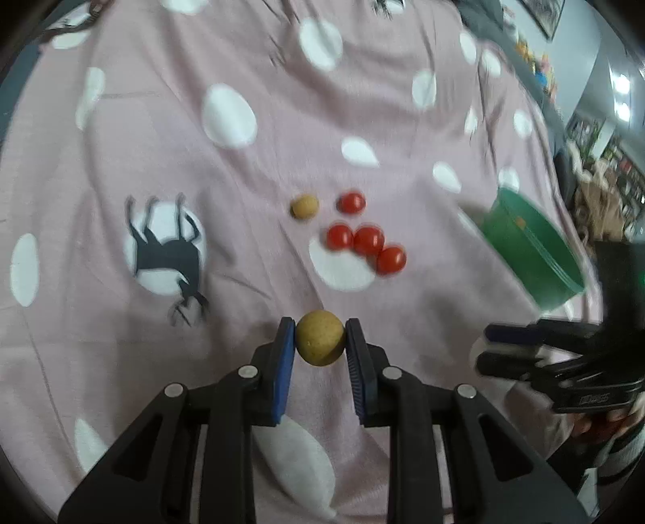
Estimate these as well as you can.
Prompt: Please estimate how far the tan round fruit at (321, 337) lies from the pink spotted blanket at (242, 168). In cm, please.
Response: About 18.7 centimeters apart.

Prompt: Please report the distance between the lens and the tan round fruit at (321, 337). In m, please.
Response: Looks like 0.107 meters.

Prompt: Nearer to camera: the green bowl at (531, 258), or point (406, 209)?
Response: Should be the green bowl at (531, 258).

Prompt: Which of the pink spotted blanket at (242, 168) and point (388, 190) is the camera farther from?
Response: That would be point (388, 190).

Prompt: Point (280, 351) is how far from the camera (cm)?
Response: I'd estimate 9.1 centimeters.

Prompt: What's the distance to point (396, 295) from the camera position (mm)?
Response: Estimated at 217 millimeters.

